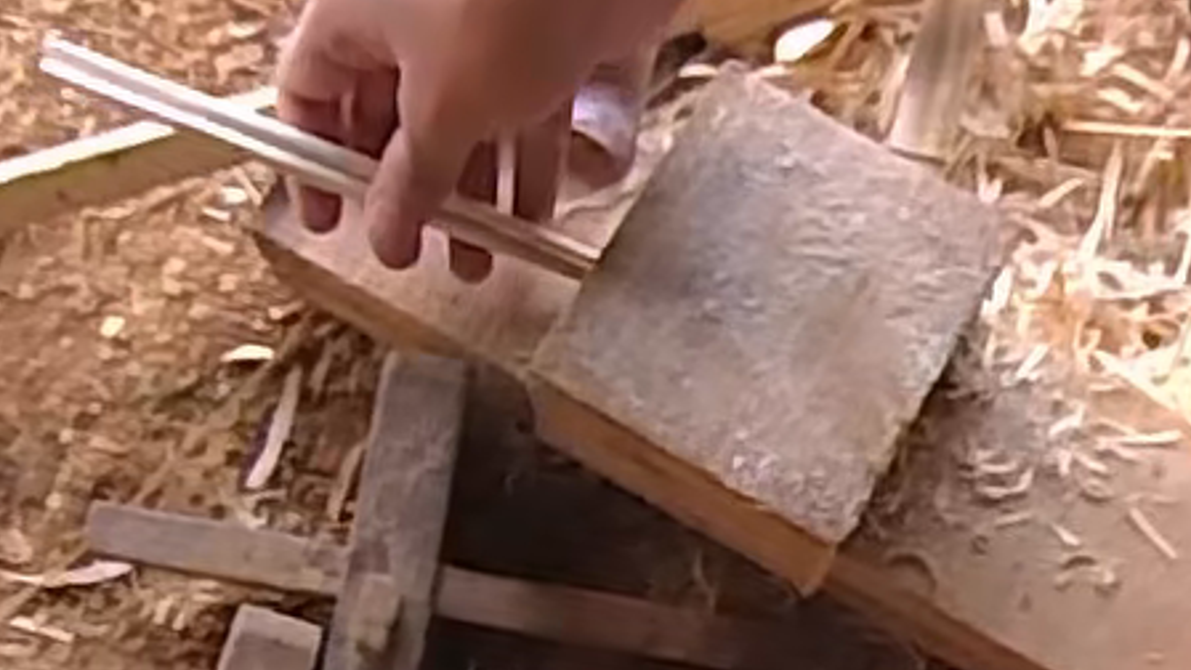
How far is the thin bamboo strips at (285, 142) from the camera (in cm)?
51.4
